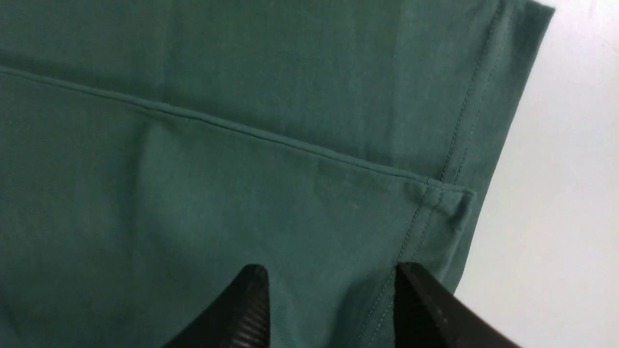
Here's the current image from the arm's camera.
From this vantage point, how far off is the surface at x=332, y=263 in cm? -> 21.9 cm
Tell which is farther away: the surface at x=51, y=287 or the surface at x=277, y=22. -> the surface at x=51, y=287
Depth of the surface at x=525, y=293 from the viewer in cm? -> 22.5 cm
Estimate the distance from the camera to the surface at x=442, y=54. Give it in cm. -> 19.4 cm
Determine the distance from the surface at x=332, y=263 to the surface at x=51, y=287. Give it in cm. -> 14.1 cm
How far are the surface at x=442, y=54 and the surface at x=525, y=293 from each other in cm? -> 12.8 cm
